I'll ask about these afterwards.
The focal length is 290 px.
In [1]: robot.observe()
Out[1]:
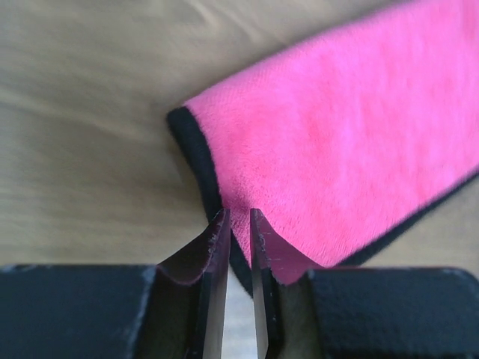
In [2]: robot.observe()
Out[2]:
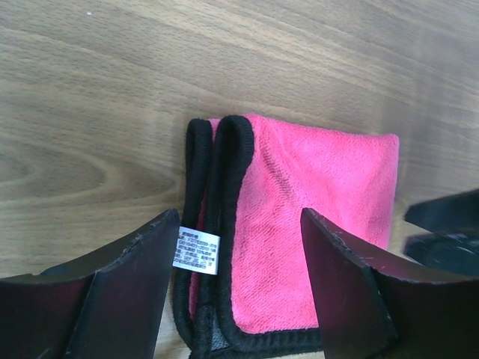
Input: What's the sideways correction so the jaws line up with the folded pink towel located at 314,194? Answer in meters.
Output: right 0.048 m
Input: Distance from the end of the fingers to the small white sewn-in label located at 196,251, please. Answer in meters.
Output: 0.029 m
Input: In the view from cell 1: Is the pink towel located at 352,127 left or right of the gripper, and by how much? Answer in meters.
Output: right 0.068 m
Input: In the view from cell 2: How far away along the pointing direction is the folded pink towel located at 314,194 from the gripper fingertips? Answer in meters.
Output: 0.031 m
